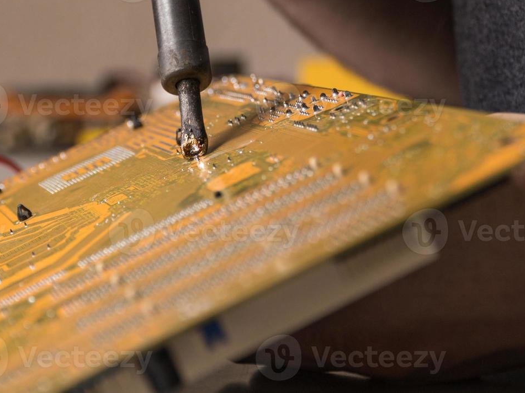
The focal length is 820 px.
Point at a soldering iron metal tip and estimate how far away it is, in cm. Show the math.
Pixel: (191, 120)
Opposite edges: (187, 79), (194, 157)
Apparent span = √((194 - 187)² + (157 - 79)²) = 78 px
Real span ≈ 4.0 cm
Distance = focal length × real span / apparent span = 820 × 4.0 / 78 = 42.1 cm
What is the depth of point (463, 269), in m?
0.382
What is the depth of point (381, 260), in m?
0.332
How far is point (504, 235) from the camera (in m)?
0.378
